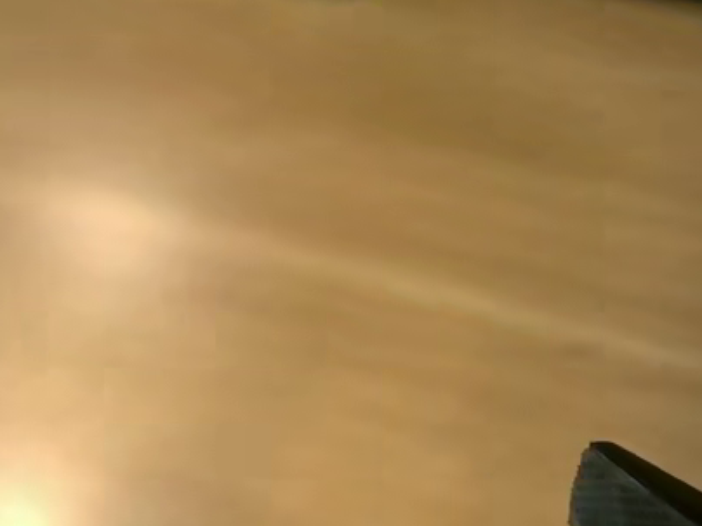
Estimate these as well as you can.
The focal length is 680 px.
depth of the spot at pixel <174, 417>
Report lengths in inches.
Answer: About 13.9 inches.
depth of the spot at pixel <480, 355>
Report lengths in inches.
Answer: About 15.0 inches.
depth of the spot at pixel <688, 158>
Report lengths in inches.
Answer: About 17.1 inches.
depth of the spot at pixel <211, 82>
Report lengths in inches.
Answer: About 16.7 inches.
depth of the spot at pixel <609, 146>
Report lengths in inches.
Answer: About 17.0 inches.
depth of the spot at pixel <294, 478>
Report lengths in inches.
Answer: About 13.7 inches.
